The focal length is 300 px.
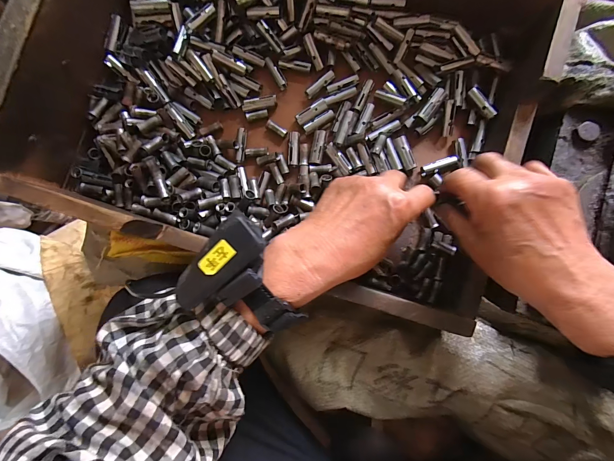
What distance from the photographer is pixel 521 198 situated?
204 millimetres

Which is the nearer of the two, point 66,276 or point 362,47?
point 362,47

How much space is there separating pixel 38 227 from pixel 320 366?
80.0cm

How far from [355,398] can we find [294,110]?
324 millimetres

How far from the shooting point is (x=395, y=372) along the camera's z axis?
1.058 ft

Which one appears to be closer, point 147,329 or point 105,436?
point 105,436

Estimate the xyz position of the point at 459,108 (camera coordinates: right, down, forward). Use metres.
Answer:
(0.165, -0.131, 0.328)

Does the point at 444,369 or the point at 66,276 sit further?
the point at 66,276

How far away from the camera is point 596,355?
194 mm

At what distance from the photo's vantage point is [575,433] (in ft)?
0.97

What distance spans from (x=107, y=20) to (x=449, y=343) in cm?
49.4

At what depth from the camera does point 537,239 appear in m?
0.20

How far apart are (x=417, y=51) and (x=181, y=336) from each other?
36.4cm

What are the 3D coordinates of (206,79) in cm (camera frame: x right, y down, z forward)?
(-10.9, -16.4, 33.0)

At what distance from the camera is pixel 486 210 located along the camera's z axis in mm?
213

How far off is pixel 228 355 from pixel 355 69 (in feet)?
1.03

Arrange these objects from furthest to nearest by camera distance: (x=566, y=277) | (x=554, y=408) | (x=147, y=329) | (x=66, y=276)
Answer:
(x=66, y=276) → (x=554, y=408) → (x=147, y=329) → (x=566, y=277)

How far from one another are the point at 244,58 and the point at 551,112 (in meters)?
0.32

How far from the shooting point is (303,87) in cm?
34.7

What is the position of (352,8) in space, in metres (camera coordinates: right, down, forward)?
(0.049, -0.239, 0.329)

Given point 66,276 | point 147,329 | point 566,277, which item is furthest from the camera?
point 66,276

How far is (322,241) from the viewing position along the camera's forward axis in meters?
0.23

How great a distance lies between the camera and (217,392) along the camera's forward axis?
210 mm
